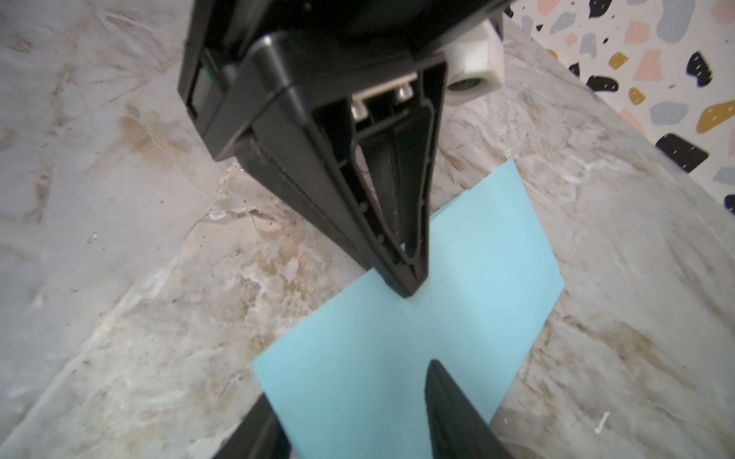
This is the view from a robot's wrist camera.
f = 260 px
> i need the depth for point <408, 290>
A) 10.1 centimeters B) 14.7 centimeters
A)
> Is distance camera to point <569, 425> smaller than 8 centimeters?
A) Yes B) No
B)
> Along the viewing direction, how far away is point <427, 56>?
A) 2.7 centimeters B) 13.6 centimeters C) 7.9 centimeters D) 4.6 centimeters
C)
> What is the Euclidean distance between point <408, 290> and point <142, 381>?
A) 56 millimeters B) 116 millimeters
B)
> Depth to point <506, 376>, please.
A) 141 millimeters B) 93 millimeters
A)
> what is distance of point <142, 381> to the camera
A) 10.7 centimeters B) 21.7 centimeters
A)
